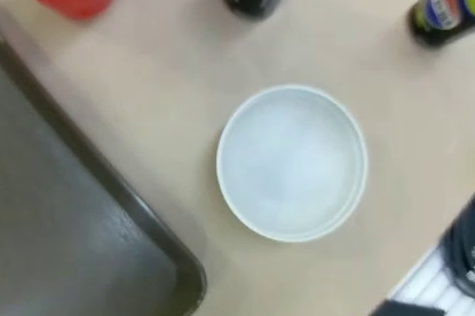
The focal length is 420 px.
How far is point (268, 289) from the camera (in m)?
0.347
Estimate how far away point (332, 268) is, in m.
0.354
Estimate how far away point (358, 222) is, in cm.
35.7
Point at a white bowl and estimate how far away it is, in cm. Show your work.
Location: (291, 156)
Edge pixels: (291, 85), (291, 242)
Size in the image = 242 - 85 = 157 px
Real size ≈ 12.1 cm
Depth = focal length · real size / size in the image = 420 · 12.1 / 157 = 32.4 cm
